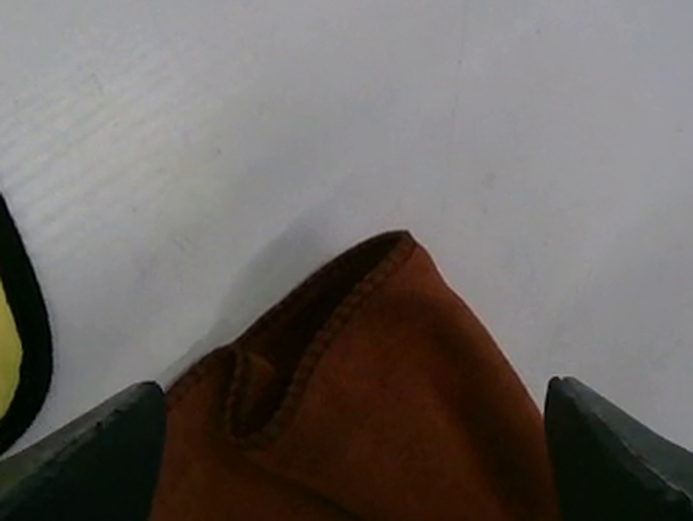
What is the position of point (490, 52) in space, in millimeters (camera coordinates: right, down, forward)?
(61, -89, 326)

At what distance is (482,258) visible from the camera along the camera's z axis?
1.037 ft

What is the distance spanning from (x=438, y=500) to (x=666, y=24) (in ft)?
0.894

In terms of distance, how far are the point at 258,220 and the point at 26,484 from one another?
182mm

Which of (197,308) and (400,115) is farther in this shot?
(400,115)

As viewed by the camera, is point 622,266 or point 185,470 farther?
point 622,266

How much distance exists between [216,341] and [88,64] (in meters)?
0.098

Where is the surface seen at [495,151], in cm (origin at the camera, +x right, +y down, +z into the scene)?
(6.3, -4.6, 32.4)

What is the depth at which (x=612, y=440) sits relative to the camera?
0.343ft

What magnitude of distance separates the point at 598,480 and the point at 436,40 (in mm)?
240

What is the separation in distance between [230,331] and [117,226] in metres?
0.050

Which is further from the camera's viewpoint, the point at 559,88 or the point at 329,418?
the point at 559,88

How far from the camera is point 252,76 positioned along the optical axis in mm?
276

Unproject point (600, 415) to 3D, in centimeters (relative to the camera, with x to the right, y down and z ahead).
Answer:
(3.9, 2.4, 11.6)

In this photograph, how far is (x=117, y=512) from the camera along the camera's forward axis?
12.1 centimetres

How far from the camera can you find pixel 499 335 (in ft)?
1.041

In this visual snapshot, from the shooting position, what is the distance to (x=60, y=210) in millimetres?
243

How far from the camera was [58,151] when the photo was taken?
0.244 meters

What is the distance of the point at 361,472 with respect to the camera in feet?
0.798

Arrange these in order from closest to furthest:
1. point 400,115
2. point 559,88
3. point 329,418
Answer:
point 329,418 → point 400,115 → point 559,88

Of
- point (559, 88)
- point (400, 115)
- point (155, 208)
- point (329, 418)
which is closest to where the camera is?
point (329, 418)

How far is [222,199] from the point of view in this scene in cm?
26.7

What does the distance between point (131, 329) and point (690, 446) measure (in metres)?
0.272
